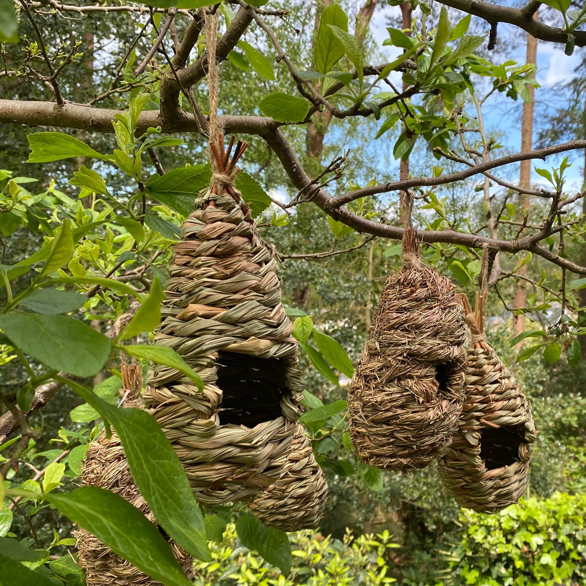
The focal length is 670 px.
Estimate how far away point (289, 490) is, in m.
0.549
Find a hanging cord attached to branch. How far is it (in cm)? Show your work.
Location: (216, 131)
Opposite edges: (207, 11), (235, 200)
Span in the image = √((235 - 207)² + (200 - 11)²) = 191 px
Real span ≈ 13.0 cm
Distance = focal length · real span / span in the image = 670 · 13.0 / 191 = 45.6 cm
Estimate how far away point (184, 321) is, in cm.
45.0
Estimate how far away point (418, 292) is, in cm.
62.5
